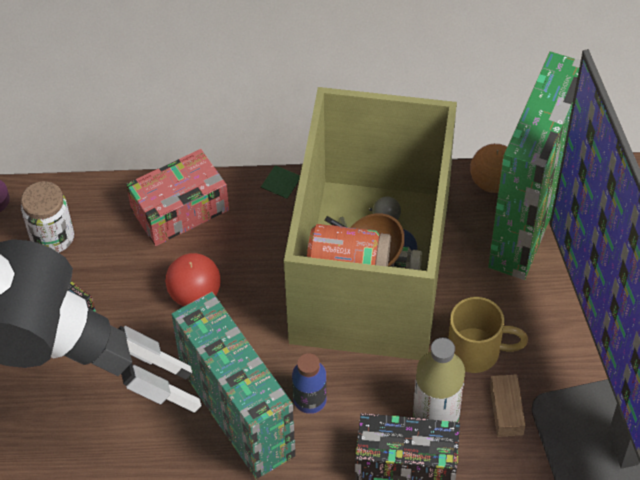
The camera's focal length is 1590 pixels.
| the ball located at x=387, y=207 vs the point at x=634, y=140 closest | the ball located at x=387, y=207 |
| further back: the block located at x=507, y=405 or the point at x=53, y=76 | the point at x=53, y=76 |
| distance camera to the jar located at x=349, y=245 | 7.0 feet |
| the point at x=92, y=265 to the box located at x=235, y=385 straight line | 1.3 feet |
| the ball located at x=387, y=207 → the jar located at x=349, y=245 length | 0.8 feet |
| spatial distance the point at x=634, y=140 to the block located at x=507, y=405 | 4.2 feet |
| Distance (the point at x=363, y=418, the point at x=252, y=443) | 0.5 feet |
